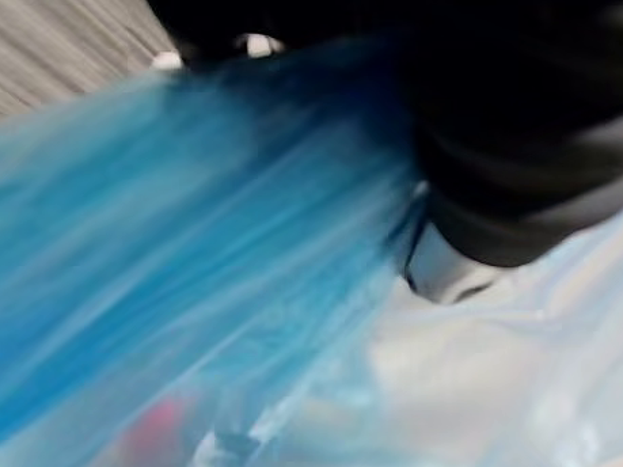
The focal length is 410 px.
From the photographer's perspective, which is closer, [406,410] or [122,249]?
[122,249]

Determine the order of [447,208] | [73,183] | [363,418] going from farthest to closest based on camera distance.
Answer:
[363,418]
[73,183]
[447,208]

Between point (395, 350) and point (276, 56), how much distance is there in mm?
119

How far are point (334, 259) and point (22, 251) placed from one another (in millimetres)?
79

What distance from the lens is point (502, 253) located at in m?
0.070

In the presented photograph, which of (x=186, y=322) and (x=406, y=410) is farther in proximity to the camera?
(x=406, y=410)

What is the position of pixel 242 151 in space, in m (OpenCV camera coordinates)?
(-0.018, -0.022, 0.113)

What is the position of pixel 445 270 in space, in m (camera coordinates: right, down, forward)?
(0.030, 0.008, 0.088)

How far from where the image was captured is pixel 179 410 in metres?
0.104

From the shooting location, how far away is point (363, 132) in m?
0.096

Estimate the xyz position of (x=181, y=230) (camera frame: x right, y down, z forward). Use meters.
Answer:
(-0.027, -0.001, 0.089)

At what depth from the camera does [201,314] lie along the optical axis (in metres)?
0.089

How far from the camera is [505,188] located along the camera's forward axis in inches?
2.28

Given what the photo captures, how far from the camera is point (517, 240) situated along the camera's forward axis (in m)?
0.064

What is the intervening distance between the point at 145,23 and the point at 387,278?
155.7cm

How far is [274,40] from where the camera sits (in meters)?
0.100

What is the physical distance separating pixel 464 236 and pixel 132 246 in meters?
0.069

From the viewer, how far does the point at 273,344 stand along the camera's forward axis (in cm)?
10.2

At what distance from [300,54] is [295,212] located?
44 mm

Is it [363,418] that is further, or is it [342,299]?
[363,418]

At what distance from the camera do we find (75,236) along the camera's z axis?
0.325 ft

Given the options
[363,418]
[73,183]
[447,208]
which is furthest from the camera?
[363,418]

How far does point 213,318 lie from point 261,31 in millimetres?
65
